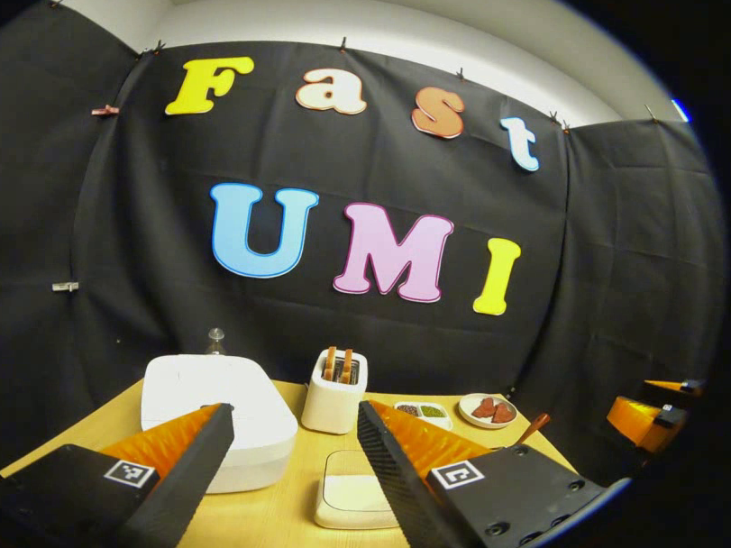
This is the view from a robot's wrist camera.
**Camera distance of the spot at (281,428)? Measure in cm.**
Approximately 33.4 centimetres

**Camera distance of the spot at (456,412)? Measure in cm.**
Approximately 76.4 centimetres

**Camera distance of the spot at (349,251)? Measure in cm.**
Approximately 86.0 centimetres

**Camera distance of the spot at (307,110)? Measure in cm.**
Approximately 79.8 centimetres

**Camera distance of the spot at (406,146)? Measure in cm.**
Approximately 86.3 centimetres

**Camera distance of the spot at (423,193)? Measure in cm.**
Approximately 88.2 centimetres

